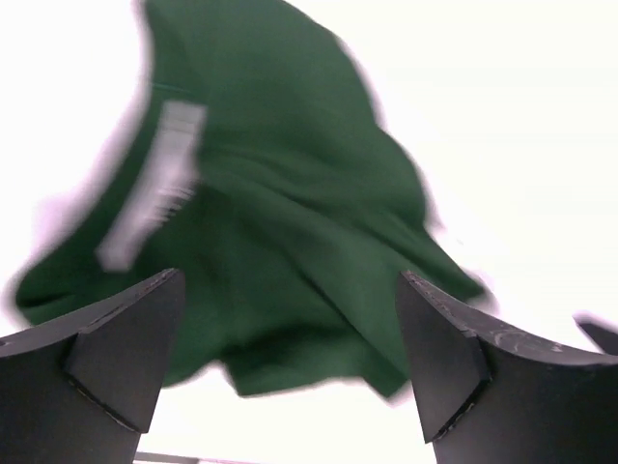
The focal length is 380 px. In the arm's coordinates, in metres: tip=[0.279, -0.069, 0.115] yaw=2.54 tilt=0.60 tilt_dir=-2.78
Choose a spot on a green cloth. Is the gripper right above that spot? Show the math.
Green cloth: at (281, 193)
Where the gripper would land: (238, 207)
Error right in the picture ≈ 0.028 m
Error up in the picture ≈ 0.006 m
Picture right, in the arm's axes = (cos(yaw), sin(yaw)) = (cos(2.54), sin(2.54)) = (-0.824, 0.566)
Picture up, in the arm's axes = (-sin(yaw), cos(yaw)) = (-0.566, -0.824)
Move = error right * picture right + error up * picture up = 0.028 * (-0.824, 0.566) + 0.006 * (-0.566, -0.824) = (-0.026, 0.011) m
Target = tip + move = (0.279, -0.069) + (-0.026, 0.011) = (0.253, -0.058) m
Distance to move = sqrt((-0.026)^2 + 0.011^2) = 0.028 m
Lined up (within 0.02 m)? 0.028 >= 0.02, so no
